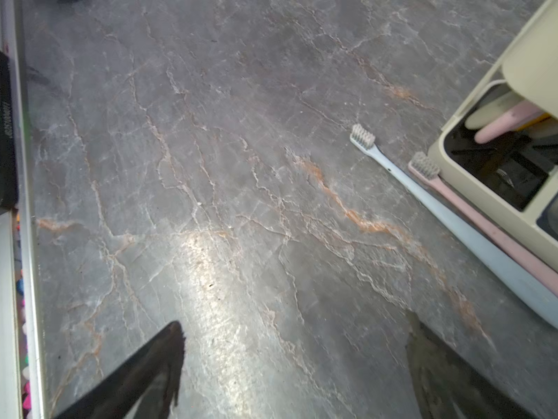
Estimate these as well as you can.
Q1. Answer this for the image: pixel (123, 19) closer to the camera than pixel (122, 214)? Answer yes or no.
A1. No.

Q2. If I'm looking through this camera, how far away is pixel (471, 55), in m? No need to be exact.
A2. 0.19 meters.

Q3. What's the distance from my viewpoint to pixel (220, 268), in m? No need to be exact.
A3. 0.19 meters.

Q4. Let me know the depth of pixel (528, 402). Use m. No need to be exact.
A4. 0.13 meters.

